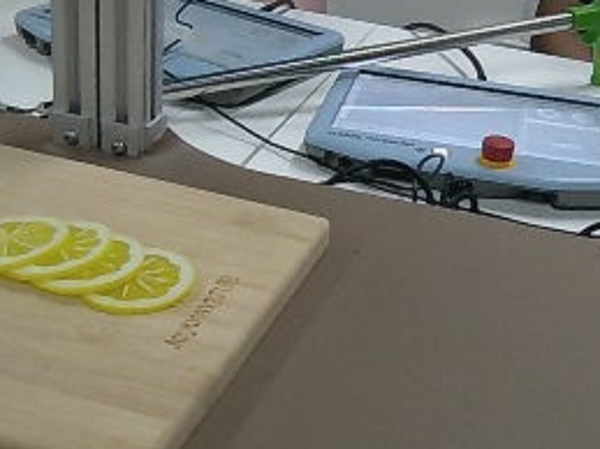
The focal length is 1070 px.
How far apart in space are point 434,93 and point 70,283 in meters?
0.62

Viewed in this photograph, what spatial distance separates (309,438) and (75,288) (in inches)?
5.43

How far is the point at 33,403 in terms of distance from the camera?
1.521ft

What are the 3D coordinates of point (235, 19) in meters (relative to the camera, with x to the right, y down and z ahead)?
(-0.072, -0.231, 1.227)

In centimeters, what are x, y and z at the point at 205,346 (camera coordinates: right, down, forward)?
(-4.3, 5.6, 50.7)

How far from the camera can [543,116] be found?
1.05 meters

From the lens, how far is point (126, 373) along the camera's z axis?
484mm

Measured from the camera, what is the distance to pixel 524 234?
2.163 feet

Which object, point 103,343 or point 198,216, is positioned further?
point 198,216

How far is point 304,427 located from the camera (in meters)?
0.48

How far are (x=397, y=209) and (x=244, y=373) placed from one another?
0.20 metres

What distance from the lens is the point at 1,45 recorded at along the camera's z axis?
1.19 metres

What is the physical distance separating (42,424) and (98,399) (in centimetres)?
2.6

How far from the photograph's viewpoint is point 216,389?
19.41 inches

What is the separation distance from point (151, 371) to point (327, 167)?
501 millimetres

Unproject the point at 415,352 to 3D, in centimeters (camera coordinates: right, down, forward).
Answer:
(5.8, 6.5, 54.0)

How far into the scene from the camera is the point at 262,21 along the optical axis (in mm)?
1228

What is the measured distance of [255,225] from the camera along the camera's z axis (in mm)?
613

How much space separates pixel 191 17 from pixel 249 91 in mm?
179
